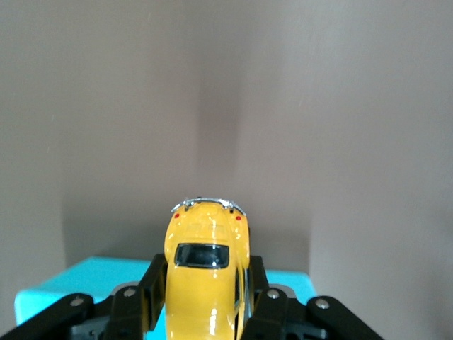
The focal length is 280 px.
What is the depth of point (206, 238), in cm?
13.6
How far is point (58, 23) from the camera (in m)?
0.334
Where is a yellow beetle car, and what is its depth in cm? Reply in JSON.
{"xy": [207, 247], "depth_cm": 13.4}
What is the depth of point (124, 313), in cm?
10.2
